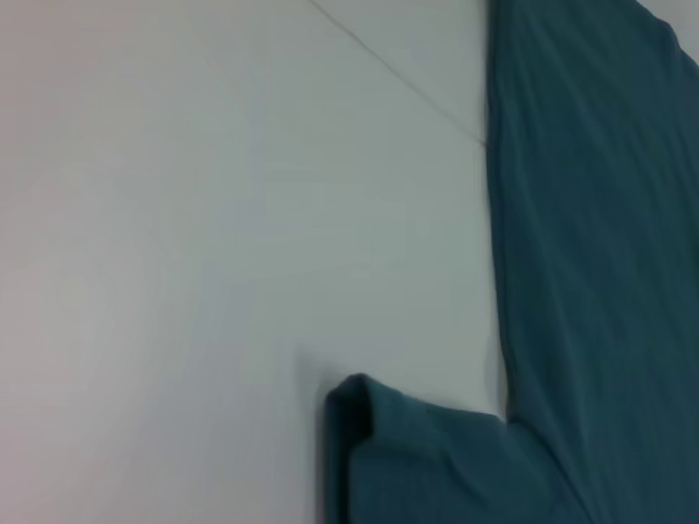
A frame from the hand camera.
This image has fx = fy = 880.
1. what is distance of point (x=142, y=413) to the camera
~7.4 inches
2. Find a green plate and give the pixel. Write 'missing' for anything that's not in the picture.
missing
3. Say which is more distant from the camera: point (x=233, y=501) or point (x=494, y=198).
Point (x=494, y=198)
